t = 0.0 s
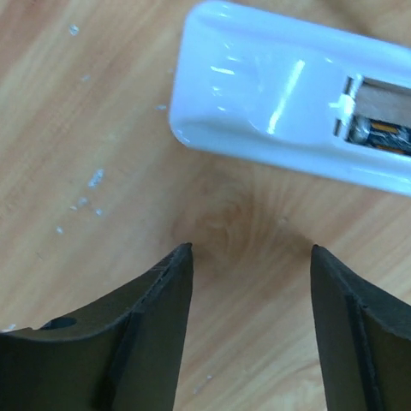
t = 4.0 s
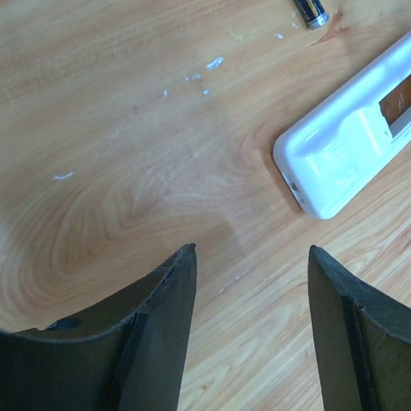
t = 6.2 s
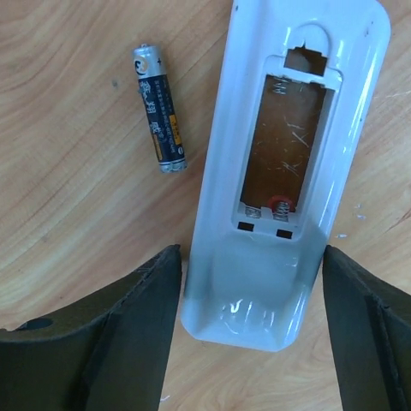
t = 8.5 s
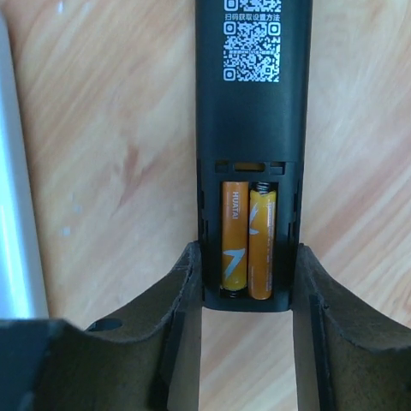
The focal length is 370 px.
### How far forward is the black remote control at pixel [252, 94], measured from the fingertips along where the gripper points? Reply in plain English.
2.7 cm ahead.

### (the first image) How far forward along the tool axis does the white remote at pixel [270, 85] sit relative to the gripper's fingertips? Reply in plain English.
About 2.8 cm along the axis.

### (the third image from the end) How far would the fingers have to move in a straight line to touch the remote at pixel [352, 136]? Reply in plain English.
The fingertips are 7.9 cm from the remote at pixel [352, 136].

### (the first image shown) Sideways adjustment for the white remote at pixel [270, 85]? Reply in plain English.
Estimate: 0.7 cm to the right.

